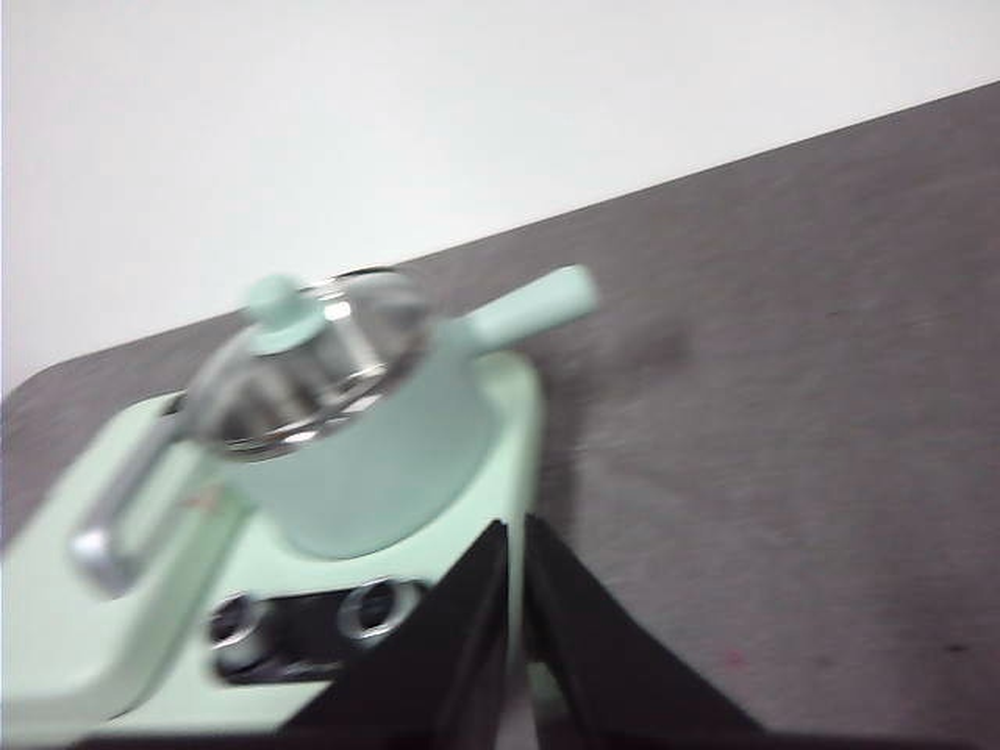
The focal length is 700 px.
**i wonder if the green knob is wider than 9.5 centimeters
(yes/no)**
no

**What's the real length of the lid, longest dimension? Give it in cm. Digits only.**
14.6

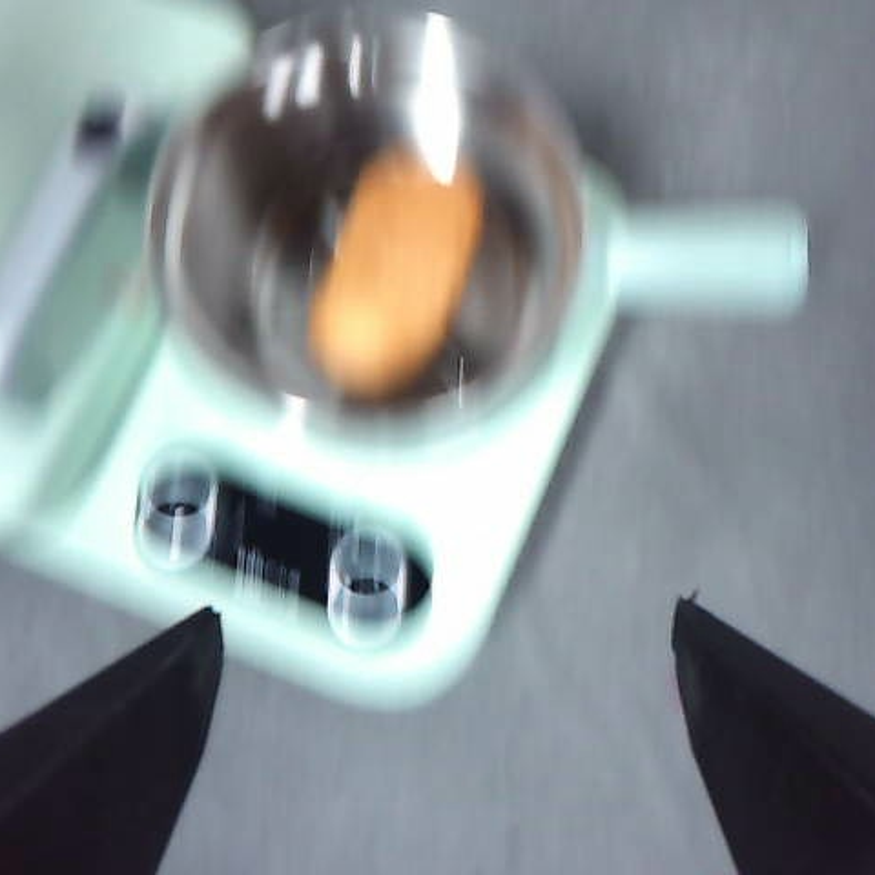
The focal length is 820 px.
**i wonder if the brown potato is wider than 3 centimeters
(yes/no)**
yes

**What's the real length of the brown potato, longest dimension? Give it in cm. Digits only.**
8.6

